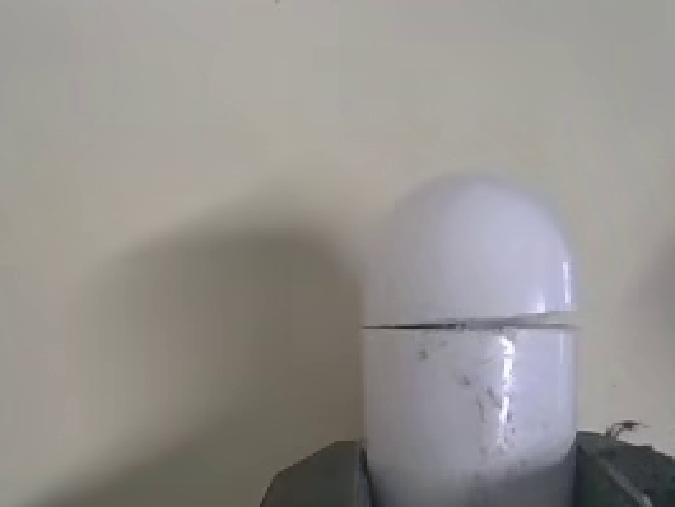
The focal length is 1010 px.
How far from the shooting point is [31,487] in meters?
0.110

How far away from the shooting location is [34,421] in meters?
0.114

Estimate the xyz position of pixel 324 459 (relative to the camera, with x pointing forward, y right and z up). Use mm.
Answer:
(89, -1, -19)

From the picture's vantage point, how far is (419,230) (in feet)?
0.298

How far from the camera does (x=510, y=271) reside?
88mm

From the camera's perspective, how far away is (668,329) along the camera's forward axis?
272mm

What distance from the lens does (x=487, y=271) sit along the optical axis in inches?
3.44

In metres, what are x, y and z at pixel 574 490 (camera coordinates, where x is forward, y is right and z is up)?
(0.089, 0.022, -0.021)

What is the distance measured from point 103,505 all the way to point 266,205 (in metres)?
0.057

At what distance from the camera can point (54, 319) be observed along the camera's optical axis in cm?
12.2

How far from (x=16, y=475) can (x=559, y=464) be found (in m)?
0.059

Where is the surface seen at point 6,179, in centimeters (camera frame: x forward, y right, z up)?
(12.5, -4.0, 0.9)

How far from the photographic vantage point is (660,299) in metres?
0.275

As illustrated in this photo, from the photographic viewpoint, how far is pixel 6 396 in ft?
0.370
